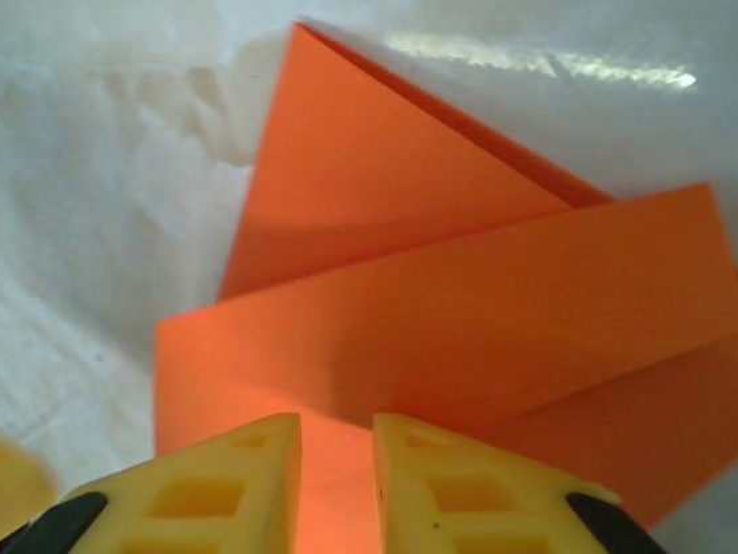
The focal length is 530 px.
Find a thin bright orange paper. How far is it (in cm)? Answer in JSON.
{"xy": [422, 270], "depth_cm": 8.5}
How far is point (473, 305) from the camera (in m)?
0.082
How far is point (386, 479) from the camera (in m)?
0.074
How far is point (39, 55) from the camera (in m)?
0.157
